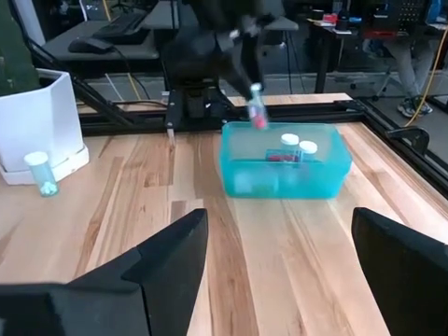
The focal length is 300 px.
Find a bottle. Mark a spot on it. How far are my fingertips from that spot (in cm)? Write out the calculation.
Where the fingertips would meet: at (284, 219), depth ≈ 10.9 cm
Bottle: at (36, 159), depth ≈ 39.0 cm
Forward = object depth - fingertip depth = 39.0 - 10.9 = 28.1 cm
Right of the fingertips ≈ -29.6 cm
Down from the fingertips ≈ -3.0 cm
Total distance = √(forward² + right² + down²) = √(28.1² + (-29.6)² + (-3.0)²) = 40.9 cm
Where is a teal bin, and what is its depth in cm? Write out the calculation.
Pixel: (271, 171)
Opposite edges: (219, 159), (351, 162)
Size in pixels = √((351 - 219)² + (162 - 159)²) = 132 px
Physical size ≈ 17.6 cm
Distance = focal length · physical size / size in pixels = 300 · 17.6 / 132 = 40.0 cm
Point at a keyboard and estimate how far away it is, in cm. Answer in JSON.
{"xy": [123, 32], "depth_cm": 95.0}
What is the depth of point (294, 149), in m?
0.445
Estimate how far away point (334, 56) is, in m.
3.415
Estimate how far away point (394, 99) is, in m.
3.225
